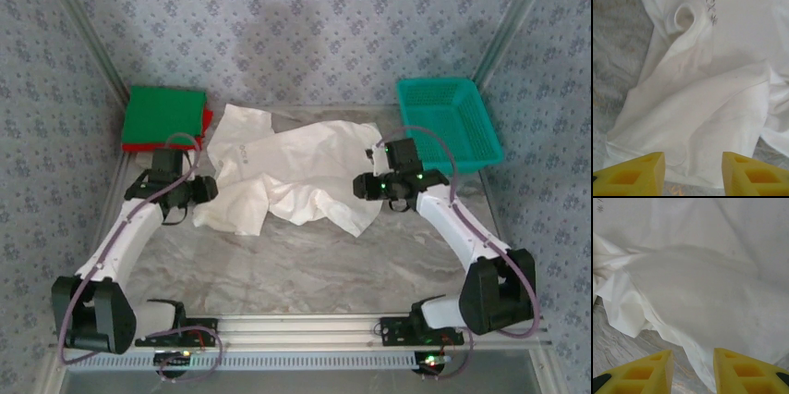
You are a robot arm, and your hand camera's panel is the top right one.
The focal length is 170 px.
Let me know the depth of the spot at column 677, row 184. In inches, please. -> 8.9 in
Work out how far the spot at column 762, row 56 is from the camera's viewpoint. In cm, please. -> 29.6 cm
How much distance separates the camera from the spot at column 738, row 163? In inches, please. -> 2.9 in
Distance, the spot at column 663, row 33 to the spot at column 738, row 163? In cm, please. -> 22.4 cm
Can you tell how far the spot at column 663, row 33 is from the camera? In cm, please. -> 24.8 cm
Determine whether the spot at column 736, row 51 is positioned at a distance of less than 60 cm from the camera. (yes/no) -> Yes
